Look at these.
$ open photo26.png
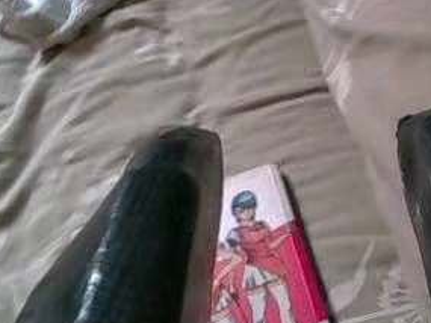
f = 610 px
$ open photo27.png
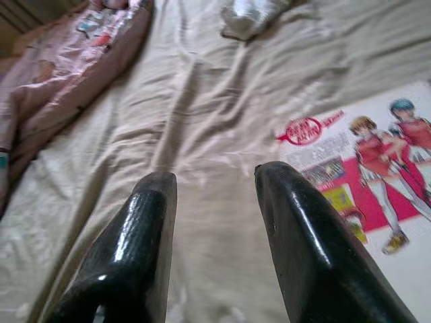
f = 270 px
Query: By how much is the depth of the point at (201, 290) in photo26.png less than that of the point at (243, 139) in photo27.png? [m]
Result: 0.26 m.
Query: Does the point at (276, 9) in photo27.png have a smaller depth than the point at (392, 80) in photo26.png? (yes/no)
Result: No.
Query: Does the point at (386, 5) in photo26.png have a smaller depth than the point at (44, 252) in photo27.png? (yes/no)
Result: Yes.
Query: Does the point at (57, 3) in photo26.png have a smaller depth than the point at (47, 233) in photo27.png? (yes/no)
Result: No.
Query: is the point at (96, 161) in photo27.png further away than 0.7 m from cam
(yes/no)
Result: No.
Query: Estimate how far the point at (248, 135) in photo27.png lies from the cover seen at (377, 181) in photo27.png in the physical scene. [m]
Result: 0.15 m.
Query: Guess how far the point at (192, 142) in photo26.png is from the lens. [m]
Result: 0.09 m.
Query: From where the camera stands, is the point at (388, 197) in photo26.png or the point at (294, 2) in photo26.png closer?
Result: The point at (388, 197) in photo26.png.
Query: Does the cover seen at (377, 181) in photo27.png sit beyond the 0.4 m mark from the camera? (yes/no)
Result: No.
